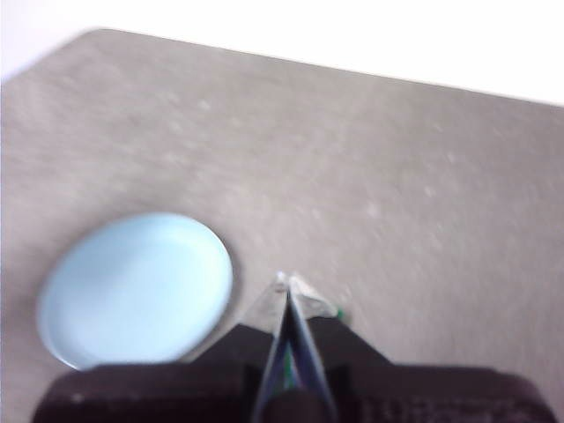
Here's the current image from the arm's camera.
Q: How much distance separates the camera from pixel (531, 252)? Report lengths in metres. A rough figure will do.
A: 0.47 metres from the camera.
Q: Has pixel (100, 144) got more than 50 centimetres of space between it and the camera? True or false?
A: true
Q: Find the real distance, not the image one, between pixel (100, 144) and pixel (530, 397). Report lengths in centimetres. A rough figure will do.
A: approx 68 centimetres
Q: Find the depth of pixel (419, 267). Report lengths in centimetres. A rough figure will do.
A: About 46 centimetres.
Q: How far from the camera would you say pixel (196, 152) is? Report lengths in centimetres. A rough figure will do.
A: Its depth is about 61 centimetres.
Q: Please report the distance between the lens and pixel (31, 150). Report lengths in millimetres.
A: Maybe 632 millimetres.
